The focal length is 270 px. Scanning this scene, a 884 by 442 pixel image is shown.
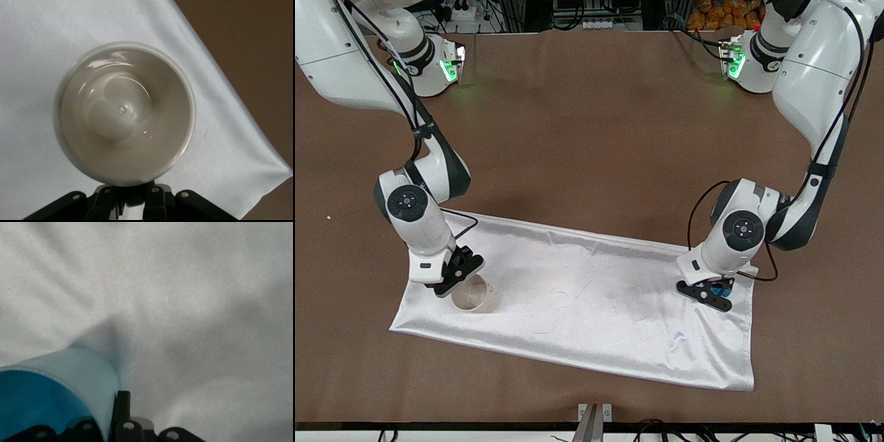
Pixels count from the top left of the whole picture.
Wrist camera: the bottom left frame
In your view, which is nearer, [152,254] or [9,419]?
[9,419]

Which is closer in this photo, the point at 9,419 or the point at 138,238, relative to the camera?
the point at 9,419

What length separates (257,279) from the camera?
0.184 metres

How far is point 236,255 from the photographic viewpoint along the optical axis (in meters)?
0.182

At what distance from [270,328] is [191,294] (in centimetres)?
5.9

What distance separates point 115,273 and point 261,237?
0.103 metres

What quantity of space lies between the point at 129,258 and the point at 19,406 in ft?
0.394

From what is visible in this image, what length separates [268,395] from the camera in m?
0.194

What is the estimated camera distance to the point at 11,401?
0.518ft

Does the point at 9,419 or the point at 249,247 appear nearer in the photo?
the point at 9,419

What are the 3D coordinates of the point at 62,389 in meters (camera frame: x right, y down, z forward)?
(-0.062, 0.042, 0.194)

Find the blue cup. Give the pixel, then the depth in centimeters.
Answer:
(34, 396), 17.7 centimeters

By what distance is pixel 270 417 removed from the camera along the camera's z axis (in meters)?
0.195

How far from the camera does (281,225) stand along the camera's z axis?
0.586ft

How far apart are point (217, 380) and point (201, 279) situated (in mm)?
72

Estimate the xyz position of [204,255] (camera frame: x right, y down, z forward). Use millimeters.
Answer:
(40, -53, 182)

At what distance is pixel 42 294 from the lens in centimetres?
18.5

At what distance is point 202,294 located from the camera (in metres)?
0.186
